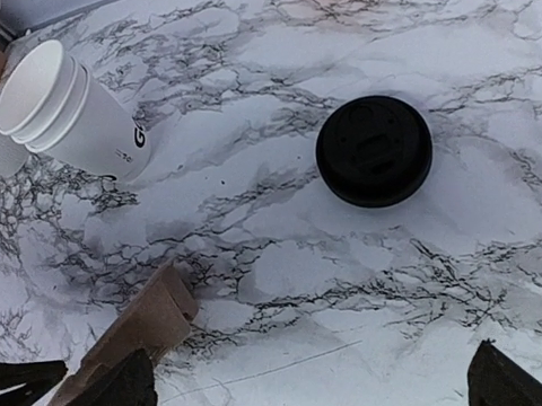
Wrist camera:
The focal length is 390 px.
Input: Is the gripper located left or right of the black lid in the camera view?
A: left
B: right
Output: A
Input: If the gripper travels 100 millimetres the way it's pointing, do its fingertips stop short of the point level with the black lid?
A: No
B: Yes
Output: B
